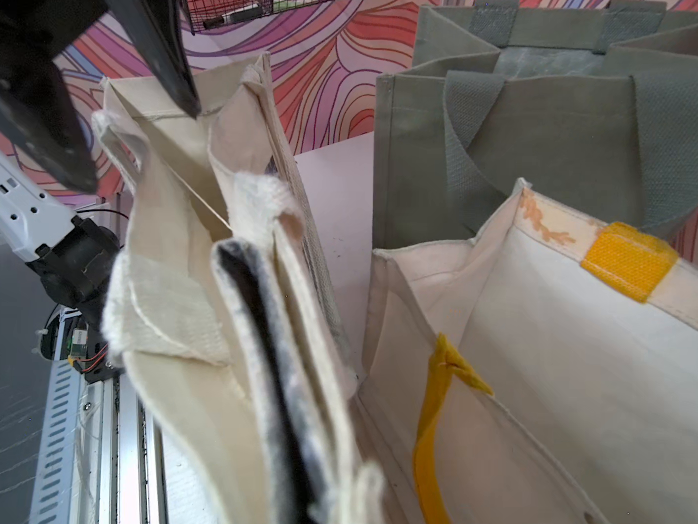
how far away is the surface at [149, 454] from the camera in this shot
0.349 m.

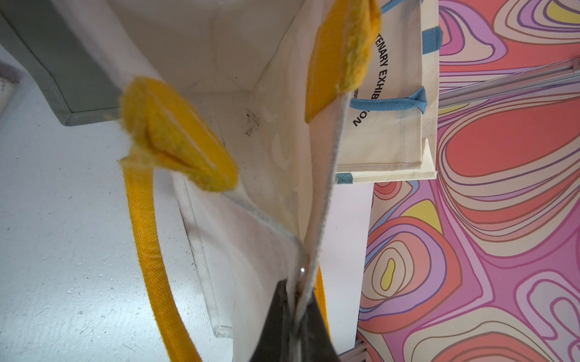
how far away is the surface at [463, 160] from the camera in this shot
0.569 m.

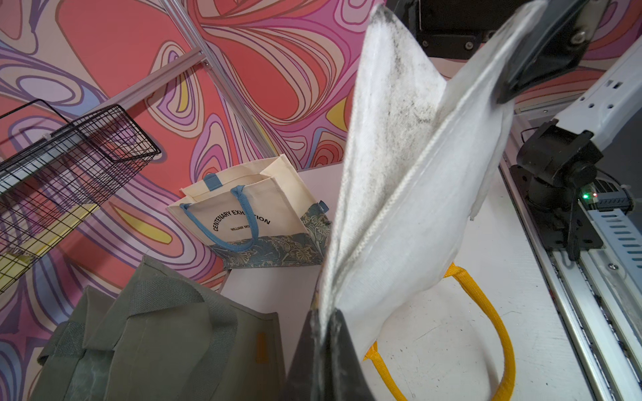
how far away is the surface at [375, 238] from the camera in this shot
0.092 m.

